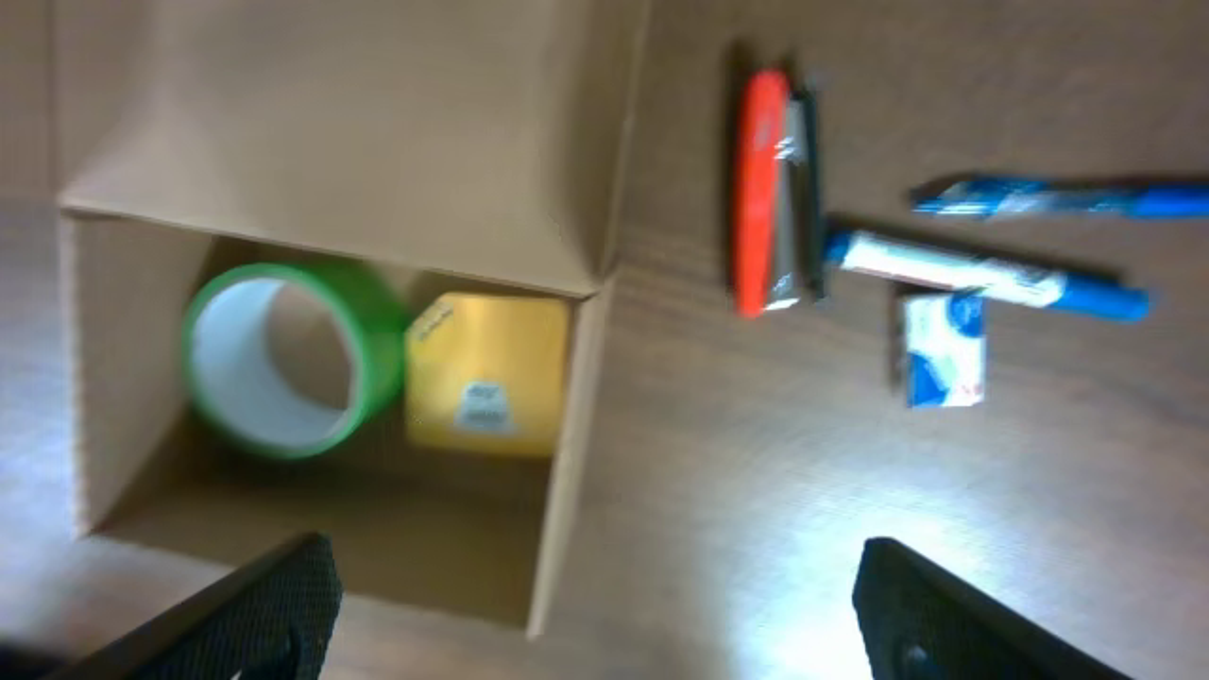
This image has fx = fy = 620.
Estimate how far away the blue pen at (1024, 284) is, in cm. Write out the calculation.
Physical span: about 14.2 cm
Edges: (826, 244), (1148, 309)
Apparent span = sqrt((1148 - 826)^2 + (309 - 244)^2) = 328 px
Depth = focal length * physical span / apparent span = 620 * 14.2 / 328 = 26.8 cm
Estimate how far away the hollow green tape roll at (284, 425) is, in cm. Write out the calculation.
Physical span: about 9.6 cm
Edges: (186, 366), (401, 353)
Apparent span = sqrt((401 - 186)^2 + (366 - 353)^2) = 215 px
Depth = focal length * physical span / apparent span = 620 * 9.6 / 215 = 27.7 cm
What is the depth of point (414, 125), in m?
0.198
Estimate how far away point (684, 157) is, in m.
0.285
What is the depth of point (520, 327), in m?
0.295
